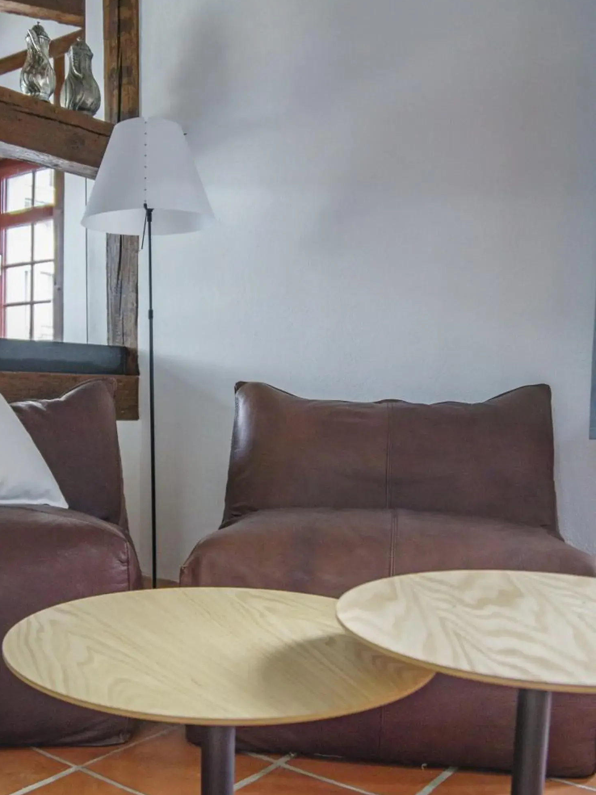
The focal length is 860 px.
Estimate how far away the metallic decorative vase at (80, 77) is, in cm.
332.0
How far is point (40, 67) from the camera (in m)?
3.262
